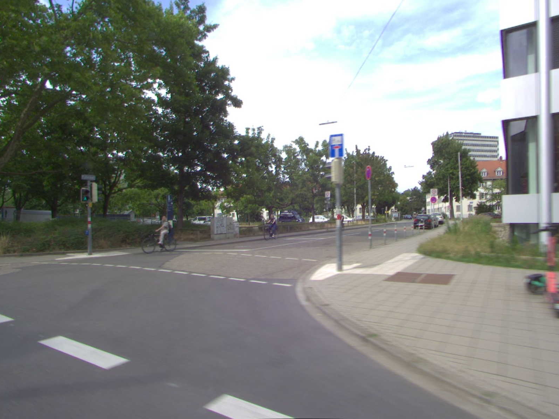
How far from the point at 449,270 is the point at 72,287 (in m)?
8.91

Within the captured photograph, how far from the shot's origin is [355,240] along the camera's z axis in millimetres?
20517

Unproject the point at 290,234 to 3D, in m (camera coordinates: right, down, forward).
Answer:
(0.99, 2.02, 28.32)

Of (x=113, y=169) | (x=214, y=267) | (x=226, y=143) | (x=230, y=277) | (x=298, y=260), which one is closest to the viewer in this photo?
(x=230, y=277)

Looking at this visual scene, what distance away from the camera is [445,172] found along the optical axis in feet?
237

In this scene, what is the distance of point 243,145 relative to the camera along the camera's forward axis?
25.0 meters

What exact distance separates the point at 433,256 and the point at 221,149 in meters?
16.3

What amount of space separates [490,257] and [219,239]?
17.0m

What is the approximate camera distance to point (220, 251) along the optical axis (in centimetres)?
1573

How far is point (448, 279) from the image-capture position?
292 inches

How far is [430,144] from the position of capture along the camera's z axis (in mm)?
77987

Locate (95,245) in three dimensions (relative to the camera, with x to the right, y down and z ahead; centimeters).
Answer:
(-906, 170, 1749)

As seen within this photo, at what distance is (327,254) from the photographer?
14.1m

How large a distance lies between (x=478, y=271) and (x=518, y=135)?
508 inches

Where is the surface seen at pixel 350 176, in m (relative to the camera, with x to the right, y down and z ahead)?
(11.01, -4.79, 52.00)

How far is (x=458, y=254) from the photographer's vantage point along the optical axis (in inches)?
417

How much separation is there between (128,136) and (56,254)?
6692 millimetres

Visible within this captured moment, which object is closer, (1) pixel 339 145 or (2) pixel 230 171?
(1) pixel 339 145

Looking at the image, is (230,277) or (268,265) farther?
(268,265)

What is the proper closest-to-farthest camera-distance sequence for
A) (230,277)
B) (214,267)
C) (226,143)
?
(230,277), (214,267), (226,143)

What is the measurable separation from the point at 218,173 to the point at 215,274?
21721mm

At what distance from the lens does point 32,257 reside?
1535cm

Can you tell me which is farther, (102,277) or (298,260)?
(298,260)
